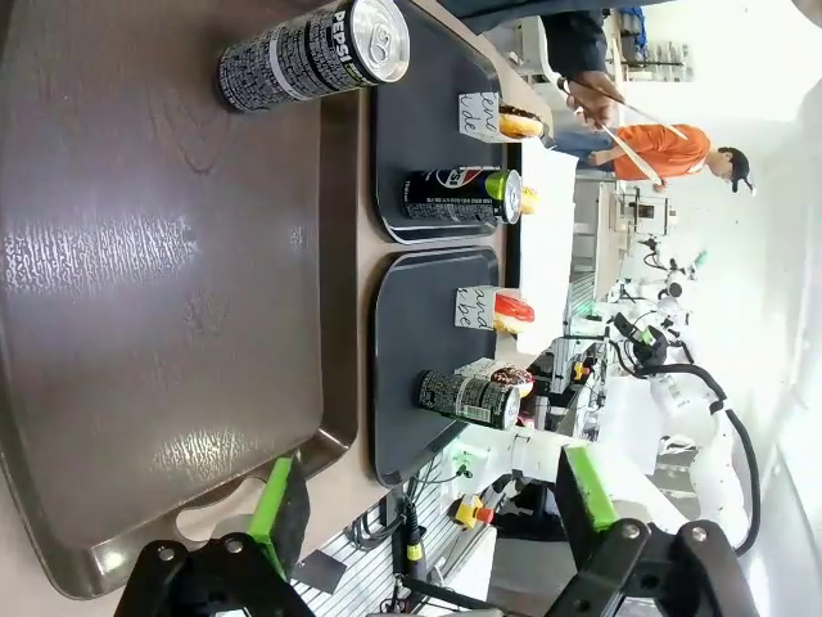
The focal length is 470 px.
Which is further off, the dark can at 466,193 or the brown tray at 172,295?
the dark can
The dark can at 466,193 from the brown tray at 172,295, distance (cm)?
27.7 centimeters
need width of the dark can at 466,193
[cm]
5.4 centimeters
